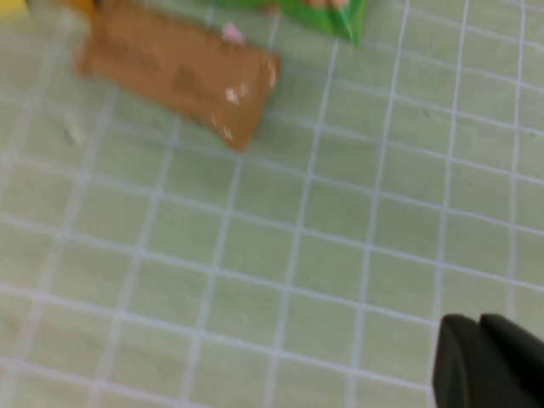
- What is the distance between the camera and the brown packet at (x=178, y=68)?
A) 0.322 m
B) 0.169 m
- A)
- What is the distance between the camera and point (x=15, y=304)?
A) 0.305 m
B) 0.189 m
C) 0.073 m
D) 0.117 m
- A)
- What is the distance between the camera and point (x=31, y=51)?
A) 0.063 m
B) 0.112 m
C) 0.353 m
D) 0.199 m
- C)
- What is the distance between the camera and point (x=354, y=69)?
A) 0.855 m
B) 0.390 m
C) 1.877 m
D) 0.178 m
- B)
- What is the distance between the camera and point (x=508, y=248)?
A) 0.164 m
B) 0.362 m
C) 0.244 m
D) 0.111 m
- B)
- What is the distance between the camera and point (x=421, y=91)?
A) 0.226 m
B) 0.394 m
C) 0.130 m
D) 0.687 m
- B)
